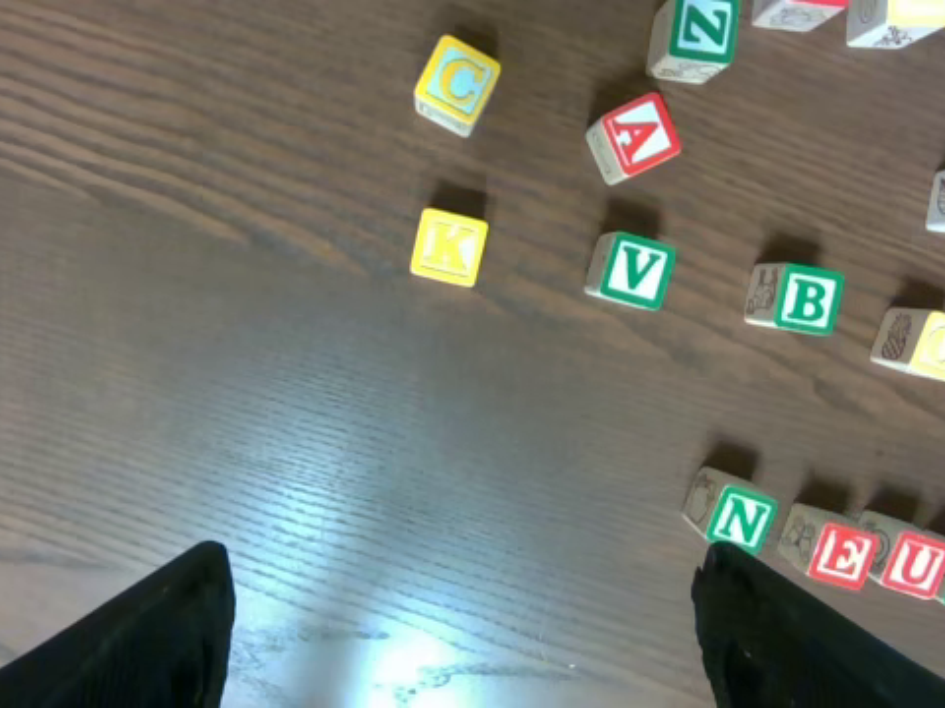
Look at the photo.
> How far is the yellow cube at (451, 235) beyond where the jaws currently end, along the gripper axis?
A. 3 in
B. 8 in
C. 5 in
B
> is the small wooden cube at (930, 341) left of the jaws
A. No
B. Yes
A
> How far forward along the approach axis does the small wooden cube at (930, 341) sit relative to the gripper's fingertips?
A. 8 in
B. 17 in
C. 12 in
A
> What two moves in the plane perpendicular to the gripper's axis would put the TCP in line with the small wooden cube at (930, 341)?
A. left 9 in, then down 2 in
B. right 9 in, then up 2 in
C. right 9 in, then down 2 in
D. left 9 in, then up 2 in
C
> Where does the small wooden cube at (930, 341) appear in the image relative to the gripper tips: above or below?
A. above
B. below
A
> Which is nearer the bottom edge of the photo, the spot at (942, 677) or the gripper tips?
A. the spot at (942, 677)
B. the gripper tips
A
